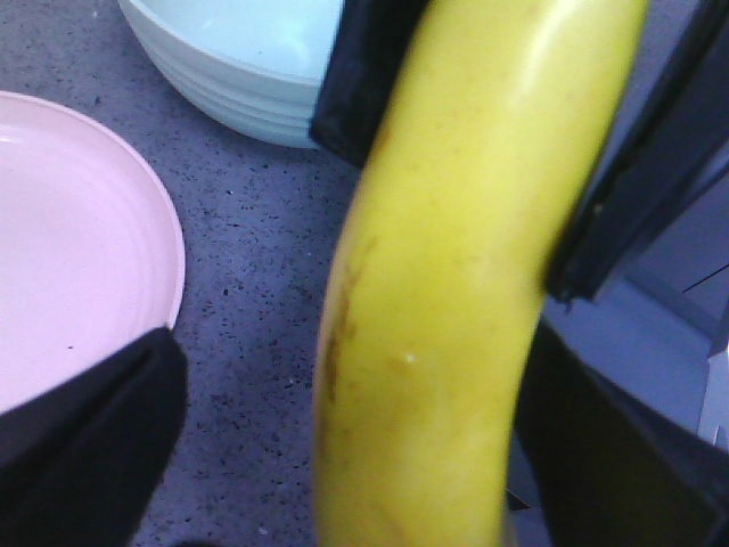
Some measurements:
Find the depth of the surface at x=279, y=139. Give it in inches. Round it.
~11 in
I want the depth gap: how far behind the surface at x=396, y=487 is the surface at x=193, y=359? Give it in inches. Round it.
~7 in
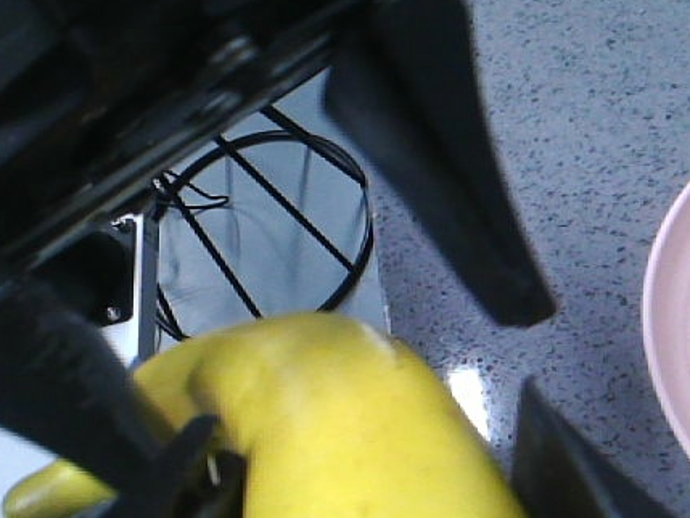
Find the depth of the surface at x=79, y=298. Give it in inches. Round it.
~21 in
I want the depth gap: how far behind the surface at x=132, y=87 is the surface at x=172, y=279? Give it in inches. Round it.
~55 in
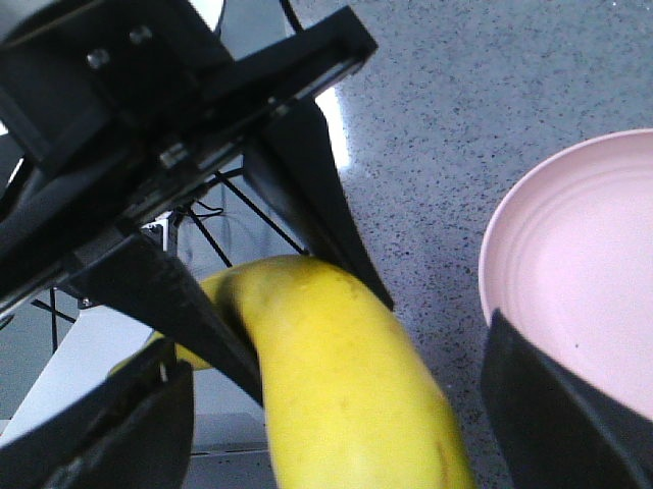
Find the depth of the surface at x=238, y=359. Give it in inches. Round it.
~6 in
